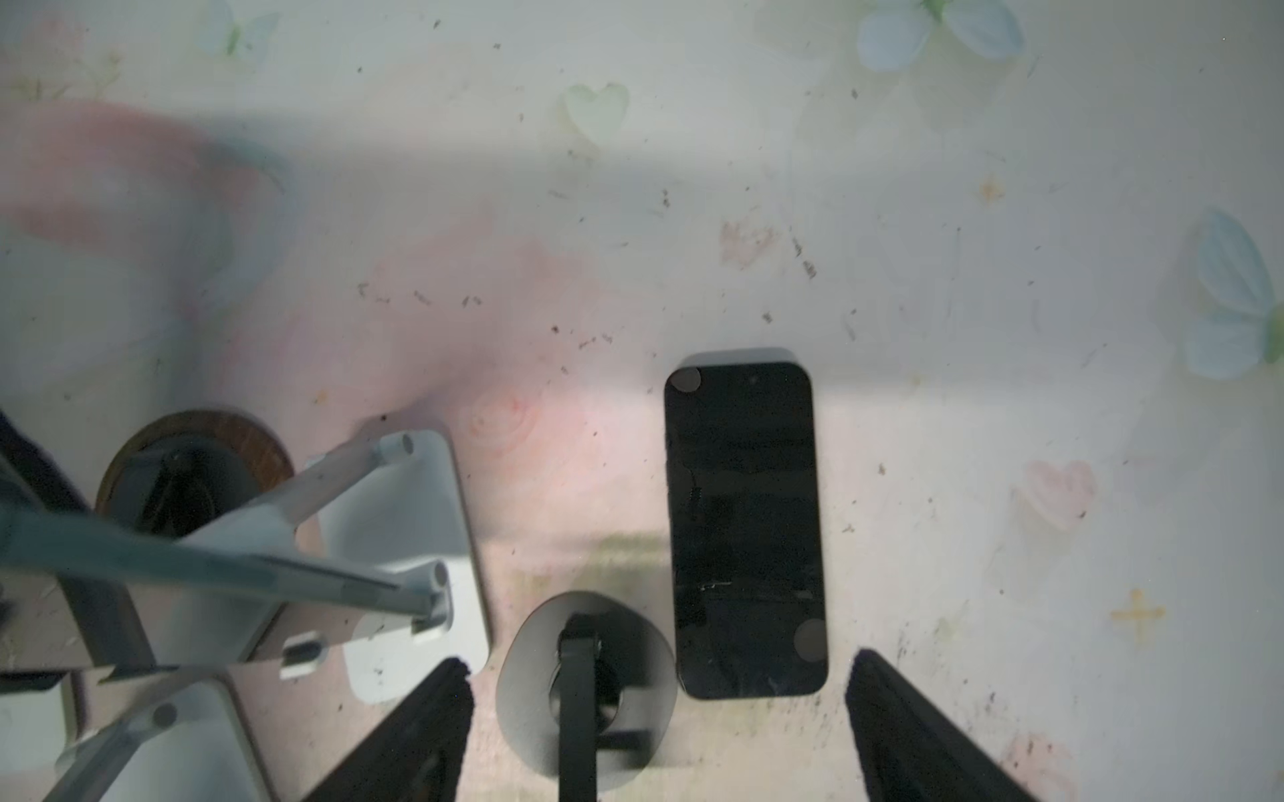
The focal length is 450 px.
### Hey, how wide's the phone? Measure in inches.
For the phone, the width is 2.8 inches.

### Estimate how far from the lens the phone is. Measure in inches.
The depth of the phone is 8.7 inches.

